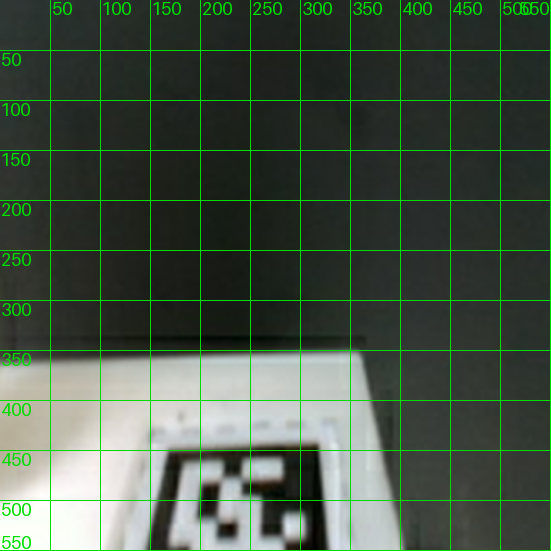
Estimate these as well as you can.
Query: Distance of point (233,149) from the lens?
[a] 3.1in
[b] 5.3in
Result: [b]
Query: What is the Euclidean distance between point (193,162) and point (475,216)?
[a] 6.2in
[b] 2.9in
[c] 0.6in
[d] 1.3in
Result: [b]
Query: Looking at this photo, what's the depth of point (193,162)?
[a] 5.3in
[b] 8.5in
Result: [a]
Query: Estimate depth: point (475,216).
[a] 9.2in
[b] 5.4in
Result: [b]
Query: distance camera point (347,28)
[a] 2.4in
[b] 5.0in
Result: [b]
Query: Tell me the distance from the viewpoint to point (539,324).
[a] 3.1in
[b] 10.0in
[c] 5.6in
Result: [c]
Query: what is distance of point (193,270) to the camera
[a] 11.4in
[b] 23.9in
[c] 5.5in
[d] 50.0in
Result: [c]
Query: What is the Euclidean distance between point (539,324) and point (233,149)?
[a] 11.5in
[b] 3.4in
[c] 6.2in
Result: [b]
